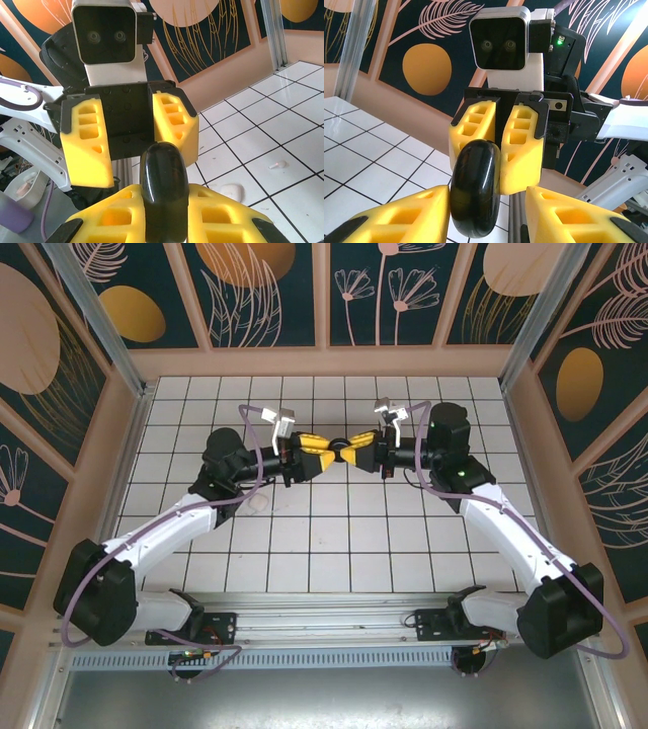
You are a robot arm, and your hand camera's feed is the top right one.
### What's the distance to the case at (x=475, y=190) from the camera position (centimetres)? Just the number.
8.3

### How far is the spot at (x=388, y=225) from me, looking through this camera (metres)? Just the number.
0.059

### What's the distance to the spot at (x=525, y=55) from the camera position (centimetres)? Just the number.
15.5

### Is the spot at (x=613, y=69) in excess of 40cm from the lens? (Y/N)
Y

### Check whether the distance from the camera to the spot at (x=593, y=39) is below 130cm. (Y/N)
Y

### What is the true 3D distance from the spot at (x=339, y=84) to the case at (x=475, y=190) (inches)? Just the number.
32.8

